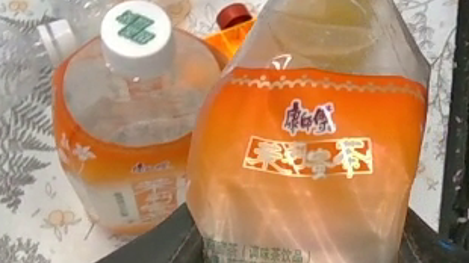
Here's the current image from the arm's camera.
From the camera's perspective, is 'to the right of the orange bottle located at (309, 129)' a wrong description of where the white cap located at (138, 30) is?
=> Yes
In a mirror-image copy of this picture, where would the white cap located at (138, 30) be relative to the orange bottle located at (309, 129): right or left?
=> Right
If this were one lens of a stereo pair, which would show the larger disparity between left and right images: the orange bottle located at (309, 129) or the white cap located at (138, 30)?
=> The orange bottle
